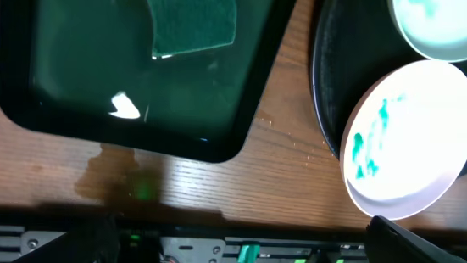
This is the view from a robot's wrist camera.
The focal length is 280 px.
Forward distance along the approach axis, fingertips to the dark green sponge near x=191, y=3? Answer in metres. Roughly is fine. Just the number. 0.15
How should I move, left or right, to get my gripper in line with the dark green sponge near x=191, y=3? left
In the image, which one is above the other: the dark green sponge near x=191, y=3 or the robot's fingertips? The dark green sponge near x=191, y=3
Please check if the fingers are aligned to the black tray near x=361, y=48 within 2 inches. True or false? False
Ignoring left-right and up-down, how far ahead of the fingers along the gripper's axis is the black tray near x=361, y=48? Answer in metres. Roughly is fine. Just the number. 0.21
